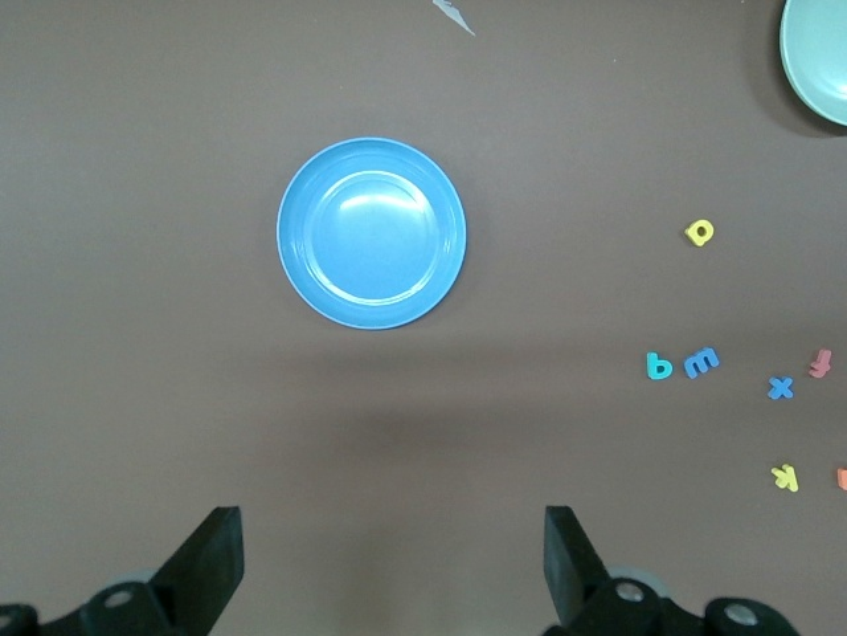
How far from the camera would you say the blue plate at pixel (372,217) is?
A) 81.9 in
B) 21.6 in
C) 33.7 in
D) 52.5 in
B
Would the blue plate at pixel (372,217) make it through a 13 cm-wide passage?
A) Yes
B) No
B
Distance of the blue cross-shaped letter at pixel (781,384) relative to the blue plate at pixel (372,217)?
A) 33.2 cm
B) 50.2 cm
B
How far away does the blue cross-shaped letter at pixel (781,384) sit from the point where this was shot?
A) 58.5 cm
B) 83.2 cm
A
